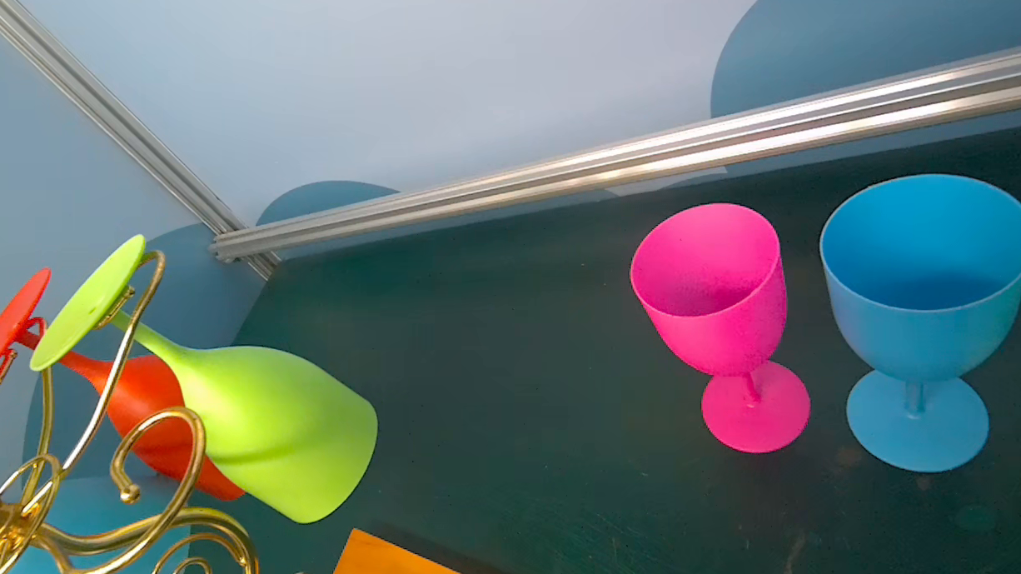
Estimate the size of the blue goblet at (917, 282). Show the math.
True span: about 18.1 cm
Edge pixels: (873, 454), (946, 175)
Apparent span = sqrt((946 - 873)^2 + (454 - 175)^2) = 288 px
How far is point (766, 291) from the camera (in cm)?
31.0
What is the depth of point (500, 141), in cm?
66.2
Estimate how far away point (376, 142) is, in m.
0.722
